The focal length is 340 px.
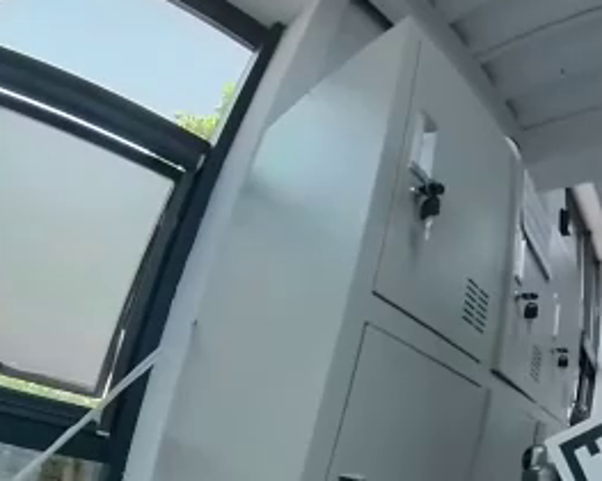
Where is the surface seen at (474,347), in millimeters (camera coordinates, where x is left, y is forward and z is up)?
(-248, 443, -137)

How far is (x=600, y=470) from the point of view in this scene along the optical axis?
0.490ft

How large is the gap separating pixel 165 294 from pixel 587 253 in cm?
552.8

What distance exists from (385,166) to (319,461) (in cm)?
31.3

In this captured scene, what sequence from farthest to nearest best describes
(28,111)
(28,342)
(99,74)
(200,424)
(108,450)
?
(99,74)
(28,111)
(28,342)
(108,450)
(200,424)

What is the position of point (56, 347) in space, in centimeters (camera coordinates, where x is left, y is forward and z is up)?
(66.6, 79.2, -24.2)

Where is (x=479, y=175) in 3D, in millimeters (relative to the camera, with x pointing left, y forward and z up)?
(-273, 531, 114)

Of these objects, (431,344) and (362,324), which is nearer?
(362,324)

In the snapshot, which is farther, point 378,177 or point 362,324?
point 378,177

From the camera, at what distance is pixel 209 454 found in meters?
0.383

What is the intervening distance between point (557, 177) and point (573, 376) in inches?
47.02

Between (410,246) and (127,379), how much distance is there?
0.521 metres

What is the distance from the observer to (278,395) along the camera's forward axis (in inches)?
12.76

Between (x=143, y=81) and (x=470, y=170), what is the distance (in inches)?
40.42

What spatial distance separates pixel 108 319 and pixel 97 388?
19.6cm

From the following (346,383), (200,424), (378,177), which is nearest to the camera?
(346,383)

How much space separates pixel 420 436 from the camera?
33.9 cm

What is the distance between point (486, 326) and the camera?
46.9cm

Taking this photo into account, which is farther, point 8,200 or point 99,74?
point 99,74

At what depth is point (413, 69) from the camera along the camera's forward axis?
481mm

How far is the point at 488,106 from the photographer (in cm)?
156.7

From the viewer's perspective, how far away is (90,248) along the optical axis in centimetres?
90.6

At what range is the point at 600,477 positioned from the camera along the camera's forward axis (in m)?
0.146
